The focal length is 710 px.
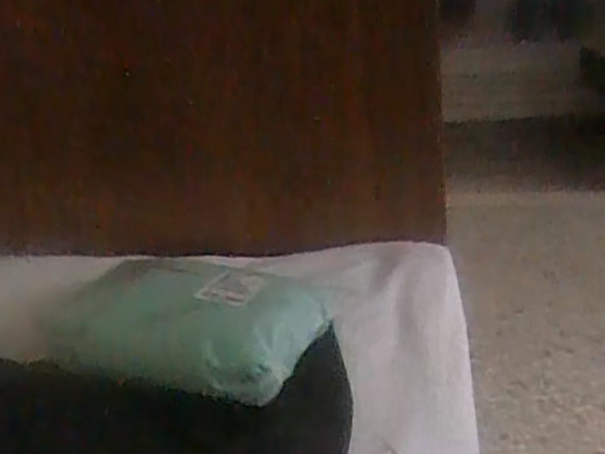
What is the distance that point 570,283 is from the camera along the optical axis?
141.6cm

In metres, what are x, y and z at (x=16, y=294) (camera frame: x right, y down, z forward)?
(-0.295, 0.069, 0.747)

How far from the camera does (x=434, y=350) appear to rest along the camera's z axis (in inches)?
24.26

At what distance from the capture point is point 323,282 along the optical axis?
67.3 centimetres

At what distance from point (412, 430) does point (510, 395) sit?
765 mm

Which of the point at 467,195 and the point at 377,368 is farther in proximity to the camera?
the point at 467,195

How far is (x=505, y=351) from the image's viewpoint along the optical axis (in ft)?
4.330

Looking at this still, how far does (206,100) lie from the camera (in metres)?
0.581

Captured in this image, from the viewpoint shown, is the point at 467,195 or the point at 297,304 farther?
the point at 467,195

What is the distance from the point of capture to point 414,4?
1.374ft

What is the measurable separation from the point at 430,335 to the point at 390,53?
0.854 ft

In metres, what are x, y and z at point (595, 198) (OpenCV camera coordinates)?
(0.661, -0.063, 1.579)

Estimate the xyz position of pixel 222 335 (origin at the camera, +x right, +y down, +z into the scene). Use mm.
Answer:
(-60, 82, 540)

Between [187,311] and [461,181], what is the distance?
1.002 meters

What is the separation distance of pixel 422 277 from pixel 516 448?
613mm

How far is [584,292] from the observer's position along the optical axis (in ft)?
4.579

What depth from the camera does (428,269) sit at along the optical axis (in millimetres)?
685

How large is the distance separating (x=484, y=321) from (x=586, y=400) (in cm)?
23.7

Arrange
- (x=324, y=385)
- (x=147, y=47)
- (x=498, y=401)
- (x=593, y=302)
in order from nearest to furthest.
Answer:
(x=147, y=47)
(x=324, y=385)
(x=498, y=401)
(x=593, y=302)

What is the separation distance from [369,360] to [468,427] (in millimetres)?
97

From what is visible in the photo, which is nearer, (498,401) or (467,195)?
(498,401)

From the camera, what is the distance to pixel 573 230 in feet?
4.937

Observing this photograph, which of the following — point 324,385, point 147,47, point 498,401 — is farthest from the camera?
point 498,401
